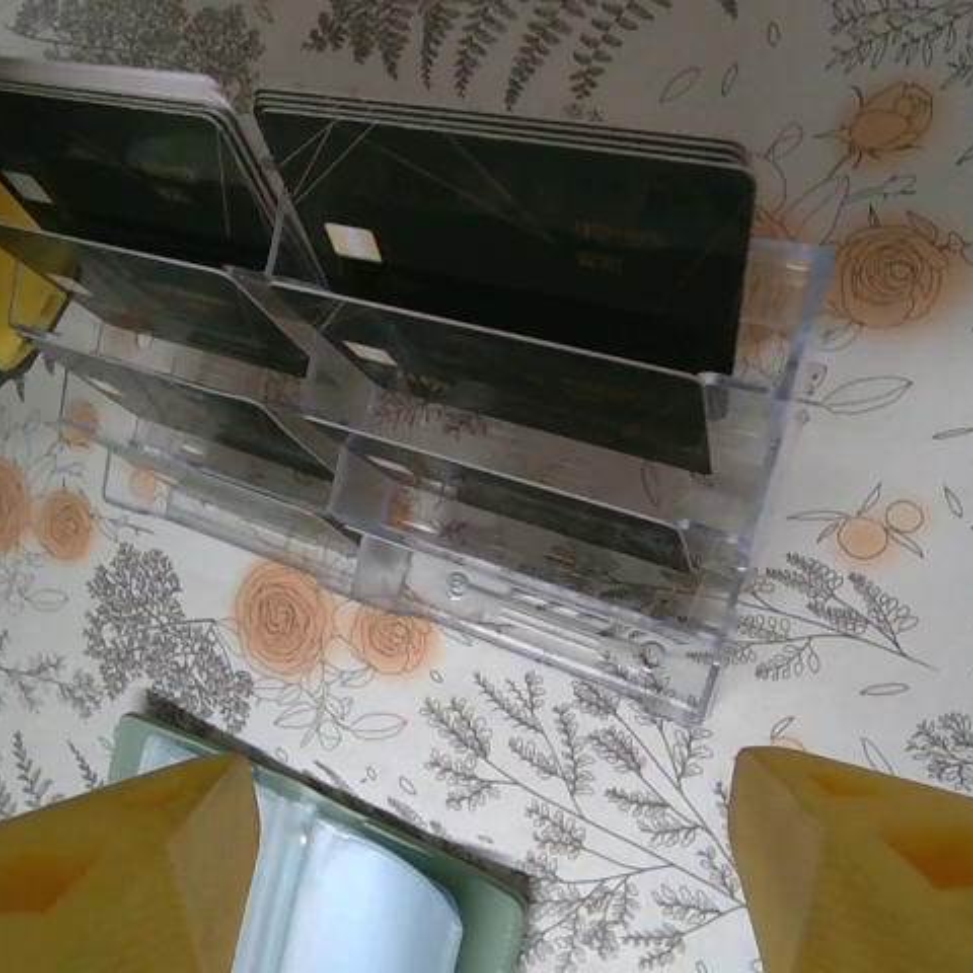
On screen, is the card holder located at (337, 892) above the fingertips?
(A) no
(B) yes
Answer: A
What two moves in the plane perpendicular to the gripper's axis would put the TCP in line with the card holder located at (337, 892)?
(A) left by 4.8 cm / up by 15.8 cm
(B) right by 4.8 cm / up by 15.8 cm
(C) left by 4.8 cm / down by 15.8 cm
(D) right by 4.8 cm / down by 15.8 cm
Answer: C
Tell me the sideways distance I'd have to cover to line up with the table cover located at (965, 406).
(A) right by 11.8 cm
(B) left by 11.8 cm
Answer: A
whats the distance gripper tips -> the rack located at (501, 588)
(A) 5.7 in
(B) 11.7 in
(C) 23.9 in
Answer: A
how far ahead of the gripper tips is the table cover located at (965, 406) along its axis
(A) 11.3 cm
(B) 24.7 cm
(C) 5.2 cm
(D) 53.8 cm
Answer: A
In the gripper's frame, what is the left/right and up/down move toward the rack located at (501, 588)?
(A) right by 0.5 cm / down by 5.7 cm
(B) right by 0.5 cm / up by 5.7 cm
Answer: A
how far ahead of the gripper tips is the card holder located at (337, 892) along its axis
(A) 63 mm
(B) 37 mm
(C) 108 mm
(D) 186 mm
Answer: C
